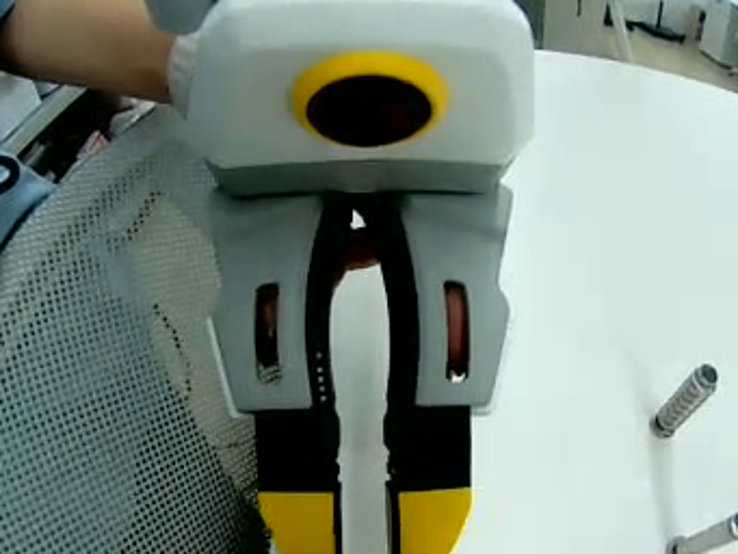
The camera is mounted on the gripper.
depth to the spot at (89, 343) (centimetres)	20.2
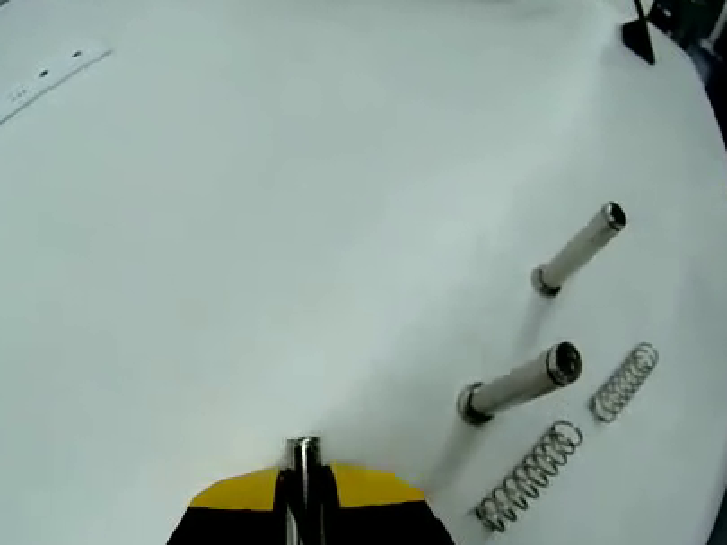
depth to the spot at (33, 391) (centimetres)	11.5
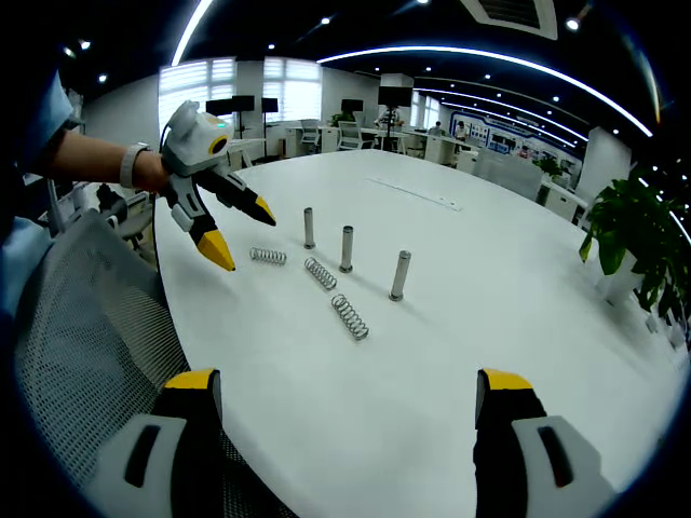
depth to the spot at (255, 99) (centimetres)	346.9
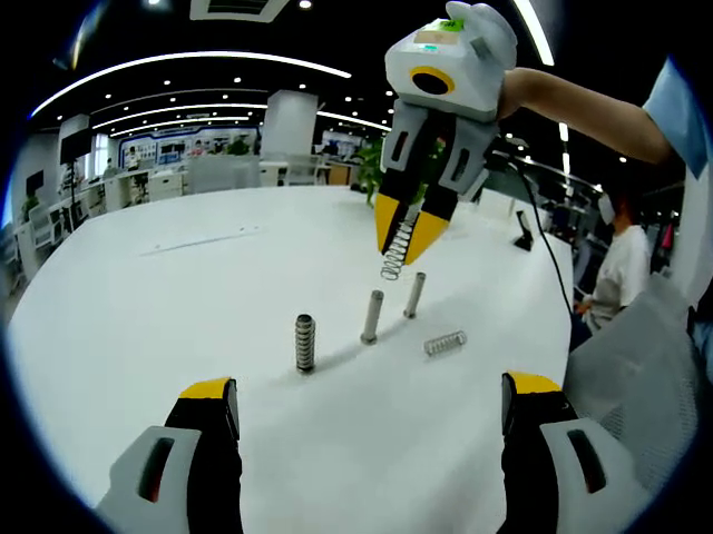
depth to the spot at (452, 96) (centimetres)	11.4
